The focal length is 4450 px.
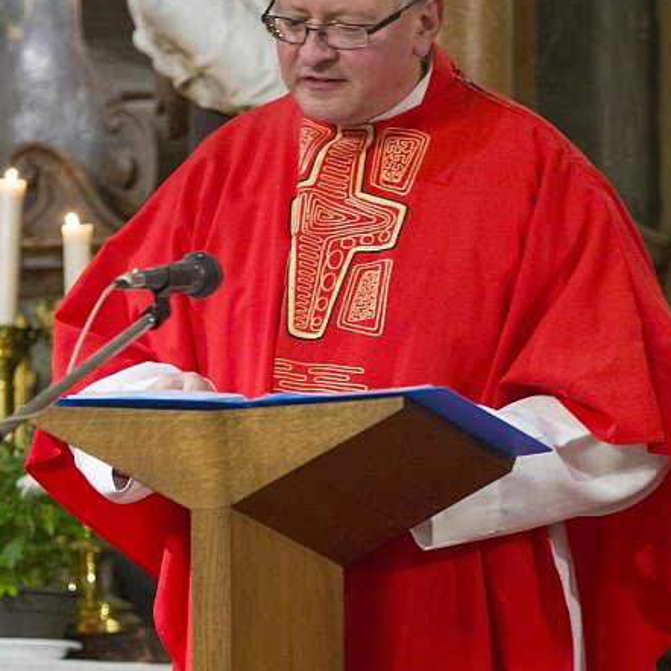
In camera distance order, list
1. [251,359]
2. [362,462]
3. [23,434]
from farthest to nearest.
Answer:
[23,434]
[251,359]
[362,462]

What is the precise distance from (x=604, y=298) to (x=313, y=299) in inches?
17.8

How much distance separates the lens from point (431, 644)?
5.85 m

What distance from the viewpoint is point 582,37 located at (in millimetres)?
10392

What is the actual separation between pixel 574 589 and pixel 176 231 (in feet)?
2.83

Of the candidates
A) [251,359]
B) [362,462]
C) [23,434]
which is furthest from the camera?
[23,434]

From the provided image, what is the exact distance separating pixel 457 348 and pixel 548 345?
0.19m

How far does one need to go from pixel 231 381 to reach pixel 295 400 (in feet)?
4.28

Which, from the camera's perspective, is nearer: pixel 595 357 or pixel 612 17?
pixel 595 357

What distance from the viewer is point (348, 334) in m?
6.11

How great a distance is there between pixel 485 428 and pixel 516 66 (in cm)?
456

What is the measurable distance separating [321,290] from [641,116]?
450 centimetres

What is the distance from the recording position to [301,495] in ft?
16.6

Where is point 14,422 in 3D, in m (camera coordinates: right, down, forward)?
(-0.35, 0.10, 4.91)

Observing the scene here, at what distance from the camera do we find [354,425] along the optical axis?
4.83 m

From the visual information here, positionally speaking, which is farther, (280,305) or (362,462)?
(280,305)

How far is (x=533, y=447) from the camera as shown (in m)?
5.21

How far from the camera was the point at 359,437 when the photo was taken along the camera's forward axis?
16.0 ft

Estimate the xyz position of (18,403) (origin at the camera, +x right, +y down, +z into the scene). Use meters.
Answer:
(-0.78, 0.17, 11.01)

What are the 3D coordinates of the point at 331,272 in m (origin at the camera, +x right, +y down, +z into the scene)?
(-0.01, -0.09, 6.24)

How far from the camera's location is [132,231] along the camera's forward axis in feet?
21.9

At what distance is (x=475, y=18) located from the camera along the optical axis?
31.0ft

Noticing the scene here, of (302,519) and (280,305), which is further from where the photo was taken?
(280,305)
